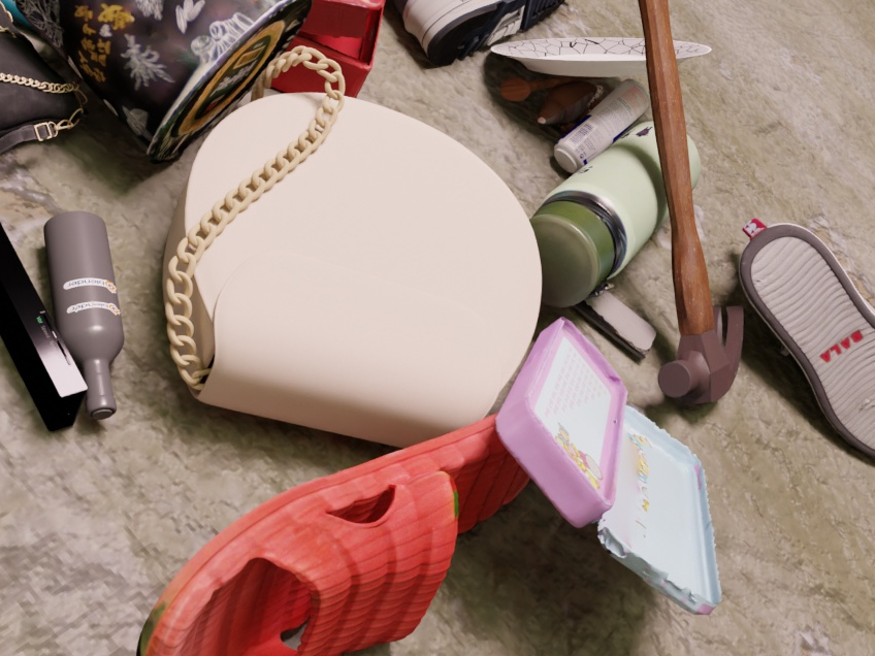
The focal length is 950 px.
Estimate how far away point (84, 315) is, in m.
0.465
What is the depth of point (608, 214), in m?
0.677
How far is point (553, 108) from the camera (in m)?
0.794
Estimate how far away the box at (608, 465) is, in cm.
56.0
